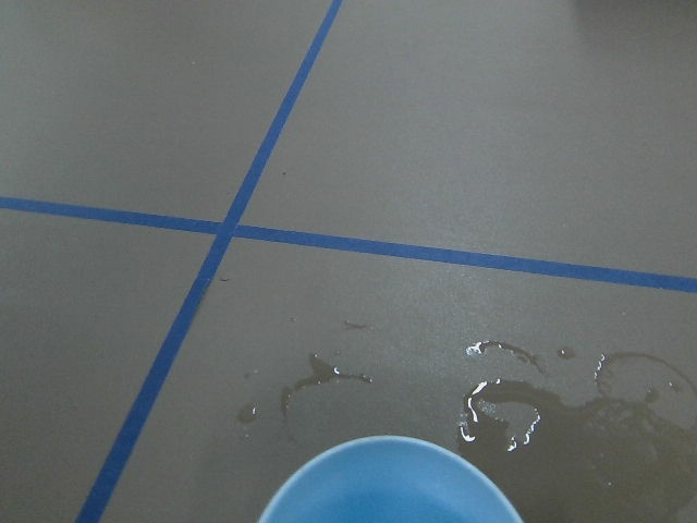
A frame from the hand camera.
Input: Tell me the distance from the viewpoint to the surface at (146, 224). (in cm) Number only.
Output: 31.9
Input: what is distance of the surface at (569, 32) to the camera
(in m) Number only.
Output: 0.452
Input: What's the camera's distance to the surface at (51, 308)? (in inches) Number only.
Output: 11.1
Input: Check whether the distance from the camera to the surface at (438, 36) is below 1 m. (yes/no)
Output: yes
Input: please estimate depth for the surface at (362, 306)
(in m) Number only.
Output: 0.274
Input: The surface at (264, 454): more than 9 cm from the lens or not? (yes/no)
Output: yes
